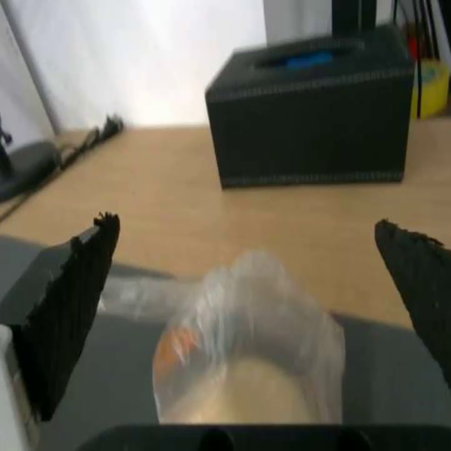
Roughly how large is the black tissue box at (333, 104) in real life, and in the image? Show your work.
Actual span ≈ 19.3 cm
Endpoints: (207, 109), (410, 102)
Apparent span = √((410 − 207)² + (109 − 102)²) = 203 px
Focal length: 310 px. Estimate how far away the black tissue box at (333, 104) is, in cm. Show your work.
Distance from the camera = focal length × actual span ÷ apparent span = 310 × 19.3 ÷ 203 = 29.5 cm
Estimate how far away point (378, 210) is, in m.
0.29
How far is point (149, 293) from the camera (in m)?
0.28
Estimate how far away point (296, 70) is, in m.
0.31
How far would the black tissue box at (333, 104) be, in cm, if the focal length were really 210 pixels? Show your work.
Distance from the camera = focal length × actual span ÷ apparent span = 210 × 19.3 ÷ 203 = 20.0 cm
